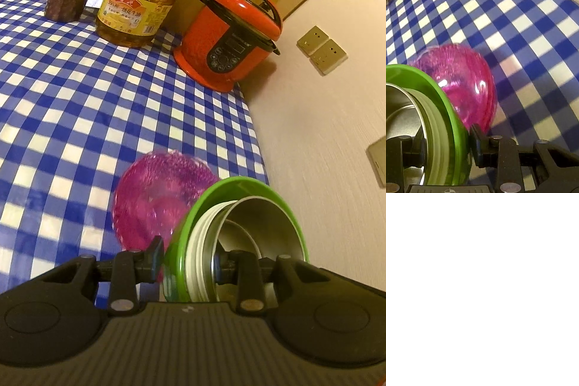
Which one is closer up, the green bowl at 394,72 or the surface at 562,72?
the green bowl at 394,72
Of the two, the surface at 442,79 and the surface at 431,150, which one is farther back?
the surface at 442,79
does the surface at 515,105 sit closer to the lens than the surface at 496,1 does
Write 1 for yes and 0 for no.
1
How far back from the lens is the surface at 474,177? (in centimetres)
27.4 centimetres
Could you work out the distance between the green bowl at 394,72 and the surface at 515,105? (in centimetres)
18.1 centimetres
Depth estimate for the surface at 539,63, please. (in centimetres)
29.0 centimetres
What is the direct line distance between the surface at 474,177 and the surface at 431,150? (in centimetres)
18.6 centimetres
